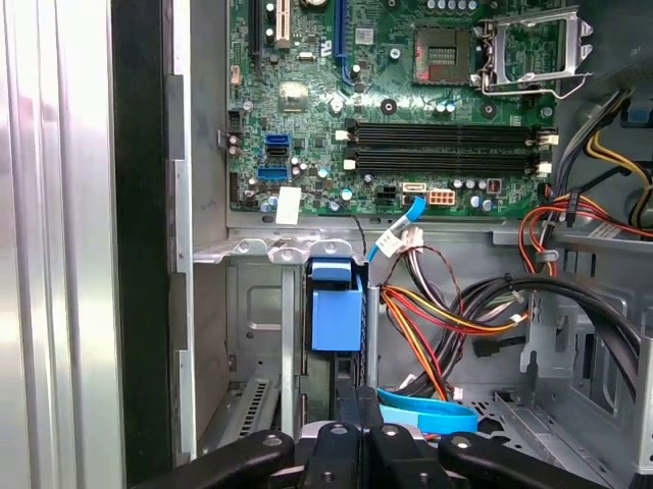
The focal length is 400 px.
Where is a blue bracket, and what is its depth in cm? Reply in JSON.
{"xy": [337, 331], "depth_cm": 17.2}
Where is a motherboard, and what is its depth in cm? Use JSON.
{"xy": [361, 109], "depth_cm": 29.9}
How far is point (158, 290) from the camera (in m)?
0.15
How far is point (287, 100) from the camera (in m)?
0.30
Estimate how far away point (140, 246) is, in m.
0.15
